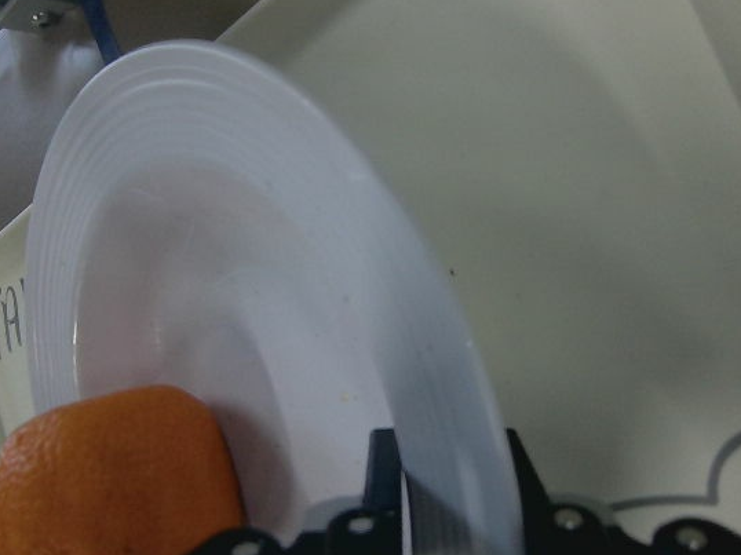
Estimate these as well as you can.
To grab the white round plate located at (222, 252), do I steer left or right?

left

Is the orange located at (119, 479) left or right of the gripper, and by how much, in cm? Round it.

left by 9 centimetres

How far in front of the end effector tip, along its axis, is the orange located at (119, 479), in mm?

24 millimetres

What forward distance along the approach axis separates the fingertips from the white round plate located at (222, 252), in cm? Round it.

6 centimetres

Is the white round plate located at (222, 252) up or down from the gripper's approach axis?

up

